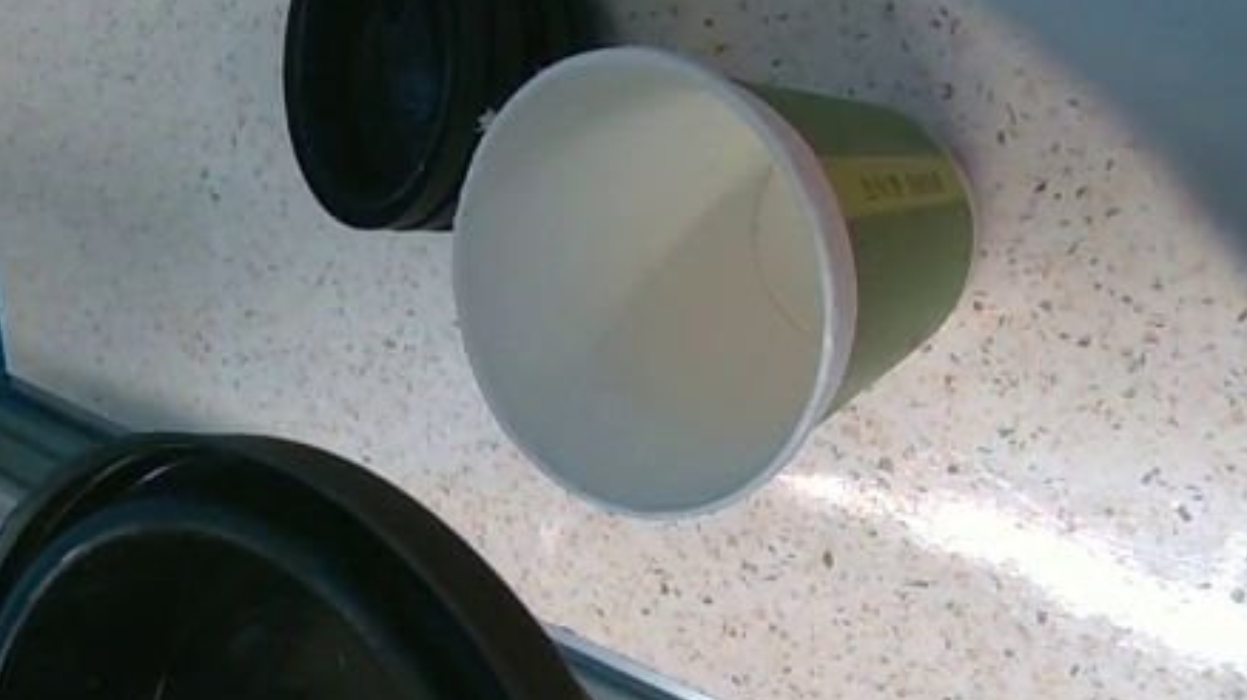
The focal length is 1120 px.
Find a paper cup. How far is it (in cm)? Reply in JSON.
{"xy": [696, 254], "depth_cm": 29.0}
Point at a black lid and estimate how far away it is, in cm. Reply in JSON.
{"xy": [217, 630], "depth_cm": 12.3}
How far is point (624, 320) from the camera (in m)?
0.269
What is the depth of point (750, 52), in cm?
29.7
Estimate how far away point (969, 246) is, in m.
0.270
